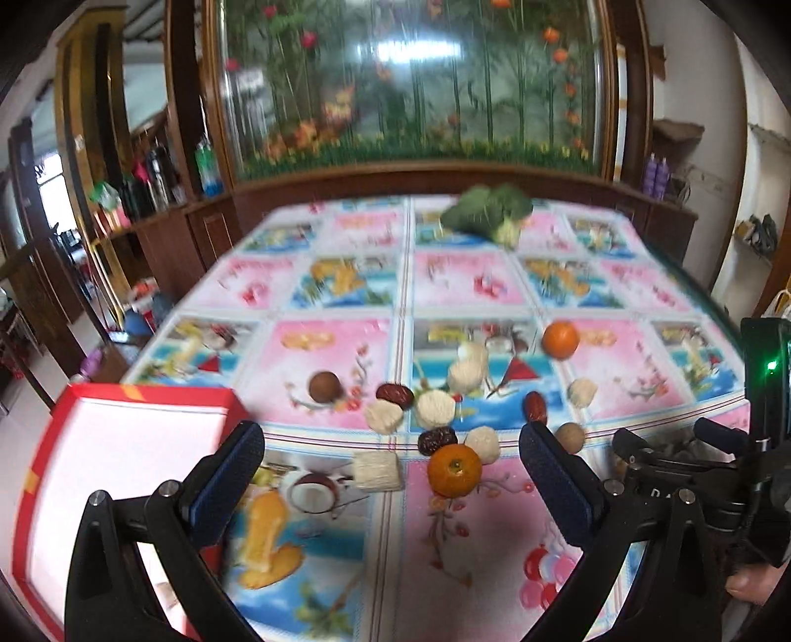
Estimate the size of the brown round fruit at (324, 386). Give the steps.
True size ≈ 2.5 cm
Opposite edges: (309, 394), (339, 380)
Size in the image = √((339 − 309)² + (394 − 380)²) = 33 px
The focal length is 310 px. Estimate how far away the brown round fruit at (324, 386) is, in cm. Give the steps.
Distance from the camera = focal length × true size ÷ size in the image = 310 × 2.5 ÷ 33 = 23.5 cm
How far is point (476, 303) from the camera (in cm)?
31.2
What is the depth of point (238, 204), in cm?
121.4
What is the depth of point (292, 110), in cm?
100.1
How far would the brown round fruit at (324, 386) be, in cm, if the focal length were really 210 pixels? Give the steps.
Distance from the camera = focal length × true size ÷ size in the image = 210 × 2.5 ÷ 33 = 15.9 cm
